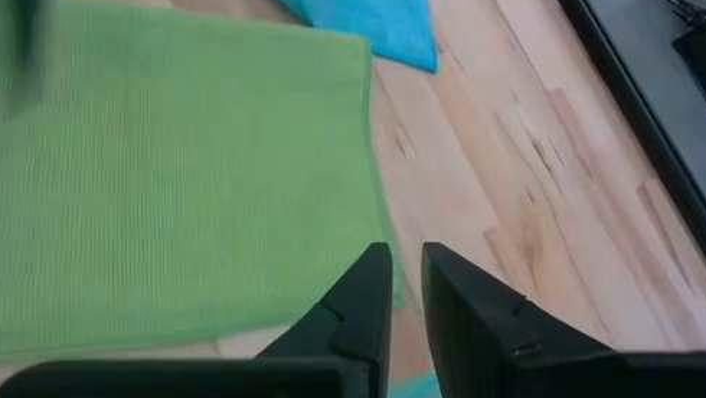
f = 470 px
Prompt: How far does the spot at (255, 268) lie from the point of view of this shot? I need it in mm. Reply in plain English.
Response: 266 mm, roughly.

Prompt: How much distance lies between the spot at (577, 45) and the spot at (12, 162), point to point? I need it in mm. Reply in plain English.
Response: ~503 mm

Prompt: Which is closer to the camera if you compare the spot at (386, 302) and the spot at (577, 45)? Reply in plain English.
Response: I'd say the spot at (386, 302).

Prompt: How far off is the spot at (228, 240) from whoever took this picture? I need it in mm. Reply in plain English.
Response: It's 264 mm away.

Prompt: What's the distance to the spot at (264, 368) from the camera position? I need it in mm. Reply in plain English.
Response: The spot at (264, 368) sits about 35 mm away.

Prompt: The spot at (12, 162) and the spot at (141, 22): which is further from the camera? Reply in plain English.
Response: The spot at (141, 22) is the more distant one.

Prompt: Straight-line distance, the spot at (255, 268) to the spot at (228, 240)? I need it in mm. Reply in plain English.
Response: It's about 22 mm.

